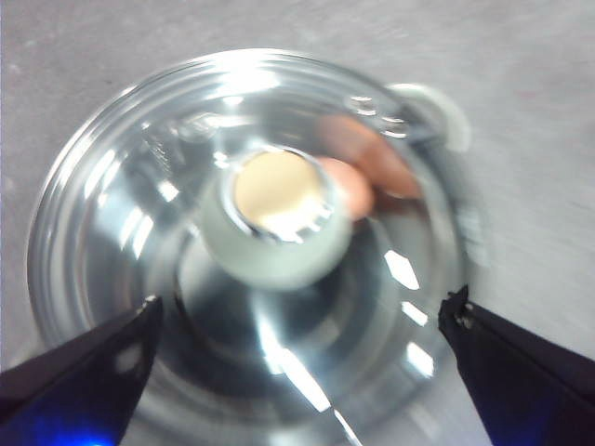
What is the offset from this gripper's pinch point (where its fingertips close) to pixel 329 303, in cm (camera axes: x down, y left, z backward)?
(3.6, -2.0, -19.8)

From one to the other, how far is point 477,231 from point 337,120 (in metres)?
0.111

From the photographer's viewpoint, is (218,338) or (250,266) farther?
(218,338)

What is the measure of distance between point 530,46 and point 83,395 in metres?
0.561

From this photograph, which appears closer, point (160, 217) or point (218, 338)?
point (160, 217)

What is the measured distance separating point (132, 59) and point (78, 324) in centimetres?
30.2

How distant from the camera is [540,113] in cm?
45.7

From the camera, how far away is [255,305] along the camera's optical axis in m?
0.325

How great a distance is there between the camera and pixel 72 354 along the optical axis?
0.093 metres

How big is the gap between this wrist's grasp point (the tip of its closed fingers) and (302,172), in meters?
0.071

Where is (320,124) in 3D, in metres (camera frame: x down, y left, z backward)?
(-0.065, -0.010, -0.278)

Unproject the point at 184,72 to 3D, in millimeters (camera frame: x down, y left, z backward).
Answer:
(-91, 72, -255)

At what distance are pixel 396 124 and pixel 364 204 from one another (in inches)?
2.75

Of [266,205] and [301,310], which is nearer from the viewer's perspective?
[266,205]

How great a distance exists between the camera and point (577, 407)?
7.9 centimetres

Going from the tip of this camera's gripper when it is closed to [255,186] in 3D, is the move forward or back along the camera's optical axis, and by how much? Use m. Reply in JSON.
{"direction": "forward", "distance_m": 0.047}

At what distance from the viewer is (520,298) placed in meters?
0.380

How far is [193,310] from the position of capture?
0.317 m

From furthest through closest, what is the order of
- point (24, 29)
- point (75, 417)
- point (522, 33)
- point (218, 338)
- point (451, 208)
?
1. point (522, 33)
2. point (24, 29)
3. point (218, 338)
4. point (451, 208)
5. point (75, 417)

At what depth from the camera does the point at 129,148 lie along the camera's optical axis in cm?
24.6

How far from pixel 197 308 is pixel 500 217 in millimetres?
291

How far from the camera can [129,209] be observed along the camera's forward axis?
0.256 meters

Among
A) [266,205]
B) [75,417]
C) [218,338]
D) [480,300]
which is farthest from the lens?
[480,300]

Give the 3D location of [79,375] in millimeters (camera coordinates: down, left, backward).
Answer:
(32, 47, -89)

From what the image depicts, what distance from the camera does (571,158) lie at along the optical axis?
44.0cm

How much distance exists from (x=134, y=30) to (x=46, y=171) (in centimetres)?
17.0

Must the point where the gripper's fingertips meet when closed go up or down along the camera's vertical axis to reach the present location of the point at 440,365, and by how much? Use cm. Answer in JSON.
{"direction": "down", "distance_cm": 4.8}
